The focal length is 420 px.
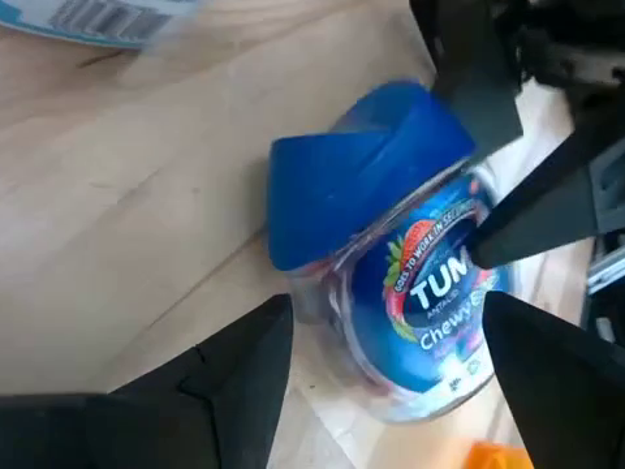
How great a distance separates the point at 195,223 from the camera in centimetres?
10.8

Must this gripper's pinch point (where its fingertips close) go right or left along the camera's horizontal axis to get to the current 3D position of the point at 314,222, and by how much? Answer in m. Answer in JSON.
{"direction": "left", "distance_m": 0.019}

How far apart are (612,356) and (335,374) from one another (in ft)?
0.28

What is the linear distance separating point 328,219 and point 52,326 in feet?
0.20

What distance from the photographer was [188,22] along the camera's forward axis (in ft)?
0.37

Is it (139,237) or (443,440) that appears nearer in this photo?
(139,237)

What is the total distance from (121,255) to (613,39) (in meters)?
0.15

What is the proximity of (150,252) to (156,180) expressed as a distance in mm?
17

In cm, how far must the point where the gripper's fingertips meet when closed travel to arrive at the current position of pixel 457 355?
2.8

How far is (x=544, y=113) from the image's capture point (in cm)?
35.9

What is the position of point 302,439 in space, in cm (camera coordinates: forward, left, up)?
(12.4, 0.3, -6.1)

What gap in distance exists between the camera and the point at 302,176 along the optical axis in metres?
0.11

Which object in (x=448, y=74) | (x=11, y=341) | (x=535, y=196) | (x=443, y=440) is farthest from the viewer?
(x=443, y=440)

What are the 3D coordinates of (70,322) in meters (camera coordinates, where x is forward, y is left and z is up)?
(0.087, 0.047, -0.017)

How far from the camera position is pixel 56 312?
8.6 centimetres

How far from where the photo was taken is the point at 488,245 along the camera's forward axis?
0.11 m

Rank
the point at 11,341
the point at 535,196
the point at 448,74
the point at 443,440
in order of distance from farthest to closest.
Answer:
the point at 443,440, the point at 448,74, the point at 535,196, the point at 11,341

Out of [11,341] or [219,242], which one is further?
[219,242]

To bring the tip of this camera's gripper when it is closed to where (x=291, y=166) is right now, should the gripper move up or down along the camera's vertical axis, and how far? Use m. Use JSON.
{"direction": "up", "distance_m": 0.038}

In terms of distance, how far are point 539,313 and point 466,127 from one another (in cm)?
8.8

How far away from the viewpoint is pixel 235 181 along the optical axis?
4.65 inches

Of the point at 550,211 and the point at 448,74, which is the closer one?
the point at 550,211

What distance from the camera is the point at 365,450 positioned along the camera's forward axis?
14.3 cm

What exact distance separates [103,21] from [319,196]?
0.06 meters

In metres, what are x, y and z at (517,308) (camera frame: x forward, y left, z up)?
(0.089, -0.045, -0.016)

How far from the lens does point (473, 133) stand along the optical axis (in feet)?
0.51

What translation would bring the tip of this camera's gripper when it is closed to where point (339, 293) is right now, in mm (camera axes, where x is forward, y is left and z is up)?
(2, 13, 5)
